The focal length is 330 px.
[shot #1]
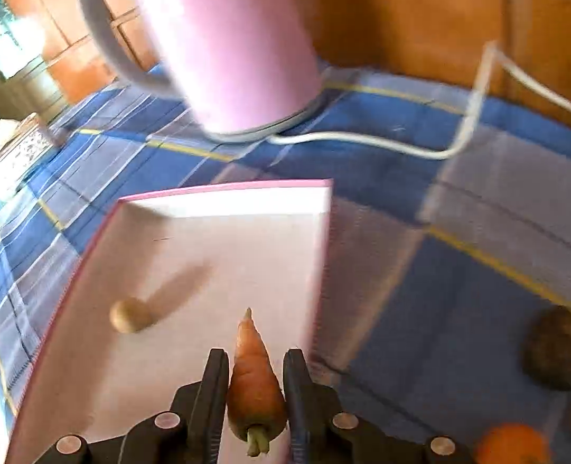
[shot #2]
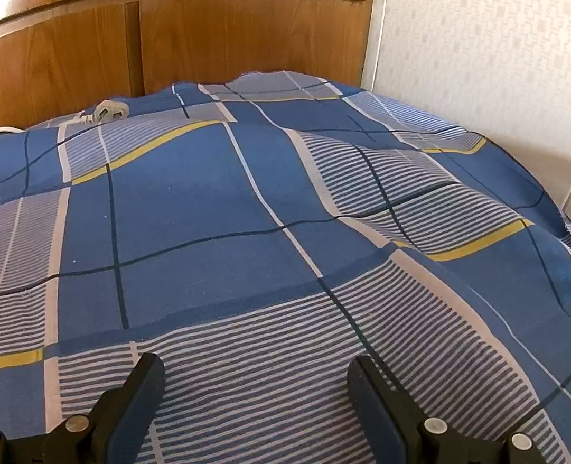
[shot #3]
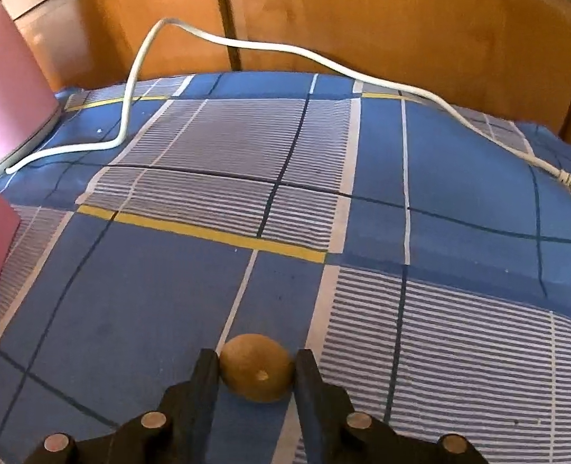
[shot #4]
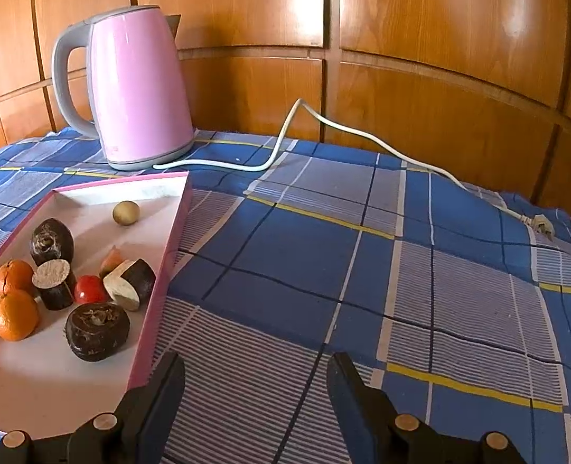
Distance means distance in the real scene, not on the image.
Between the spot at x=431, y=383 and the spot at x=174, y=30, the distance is 0.516 m.
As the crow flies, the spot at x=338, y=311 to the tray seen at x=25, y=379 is 0.237 m.
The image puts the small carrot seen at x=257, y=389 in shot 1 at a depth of 0.091 m.
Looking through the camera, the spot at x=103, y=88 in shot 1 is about 0.735 m away.
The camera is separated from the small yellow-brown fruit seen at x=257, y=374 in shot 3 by 0.105 m.
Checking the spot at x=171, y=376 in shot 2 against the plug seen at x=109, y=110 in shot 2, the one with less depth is the spot at x=171, y=376 in shot 2.
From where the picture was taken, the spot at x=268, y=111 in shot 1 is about 0.288 m away.
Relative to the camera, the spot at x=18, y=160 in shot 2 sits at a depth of 0.221 m.
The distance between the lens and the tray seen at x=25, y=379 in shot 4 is 0.152 m.
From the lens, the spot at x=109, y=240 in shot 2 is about 0.166 m away.
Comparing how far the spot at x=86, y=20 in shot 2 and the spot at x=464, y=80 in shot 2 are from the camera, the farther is the spot at x=464, y=80 in shot 2.
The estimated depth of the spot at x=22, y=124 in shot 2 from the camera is 0.329 m.
